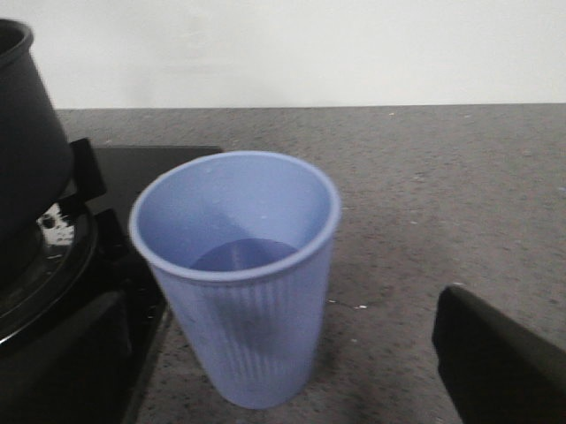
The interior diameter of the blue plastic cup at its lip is 8 centimetres.
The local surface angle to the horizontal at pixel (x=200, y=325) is 84°.
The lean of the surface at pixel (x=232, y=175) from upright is 14°.
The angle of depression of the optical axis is 38°.
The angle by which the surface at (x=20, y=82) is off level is 88°.
